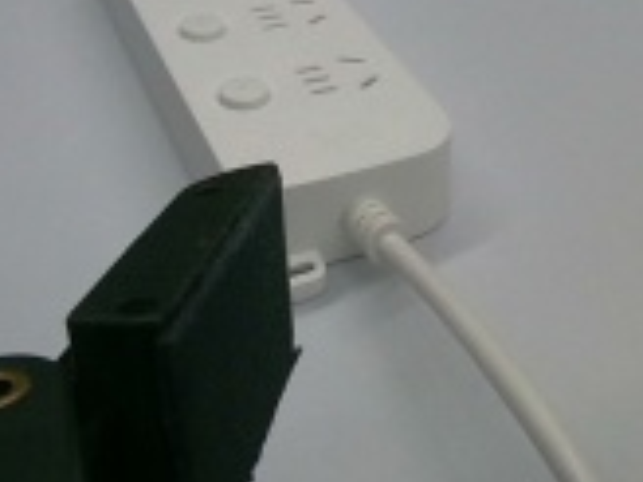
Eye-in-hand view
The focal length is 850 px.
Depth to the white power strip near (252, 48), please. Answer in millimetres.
276 mm
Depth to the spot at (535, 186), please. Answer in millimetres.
275 mm
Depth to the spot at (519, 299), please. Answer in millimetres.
236 mm
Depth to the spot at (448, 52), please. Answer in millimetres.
340 mm
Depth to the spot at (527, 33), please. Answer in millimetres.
352 mm
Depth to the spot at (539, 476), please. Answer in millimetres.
193 mm
